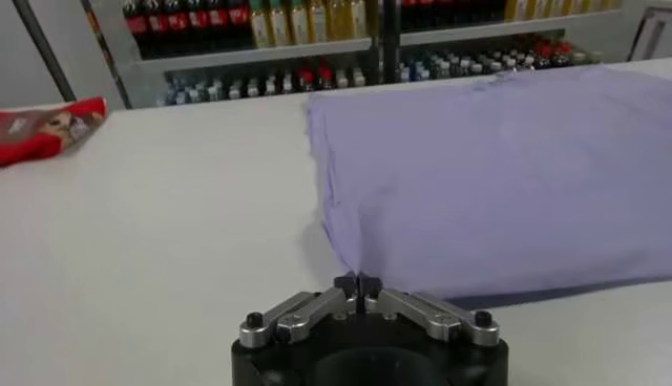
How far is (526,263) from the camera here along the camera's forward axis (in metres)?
0.271

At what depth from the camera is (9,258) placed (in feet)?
1.049

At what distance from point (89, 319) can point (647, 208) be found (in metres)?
0.480

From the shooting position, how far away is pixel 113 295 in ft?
0.906

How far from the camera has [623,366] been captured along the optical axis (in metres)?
0.205

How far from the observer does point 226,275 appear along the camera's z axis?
0.285 meters

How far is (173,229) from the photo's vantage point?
0.338 m

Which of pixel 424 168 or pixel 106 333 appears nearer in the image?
pixel 106 333

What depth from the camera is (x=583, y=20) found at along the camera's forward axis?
1.313m

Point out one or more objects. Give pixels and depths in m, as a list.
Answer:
- cloth (494, 169): 0.380 m

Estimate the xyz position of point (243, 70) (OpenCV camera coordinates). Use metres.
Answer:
(-0.411, -0.564, 1.524)

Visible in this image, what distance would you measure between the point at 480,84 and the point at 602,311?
425mm

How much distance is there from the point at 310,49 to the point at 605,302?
124.4 cm

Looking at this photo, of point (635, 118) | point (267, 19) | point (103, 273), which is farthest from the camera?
point (267, 19)

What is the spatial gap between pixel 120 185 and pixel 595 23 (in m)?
1.698

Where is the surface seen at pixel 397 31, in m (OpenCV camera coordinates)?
(0.217, -0.588, 1.217)

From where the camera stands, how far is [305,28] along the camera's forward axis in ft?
4.154

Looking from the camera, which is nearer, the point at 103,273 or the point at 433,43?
the point at 103,273
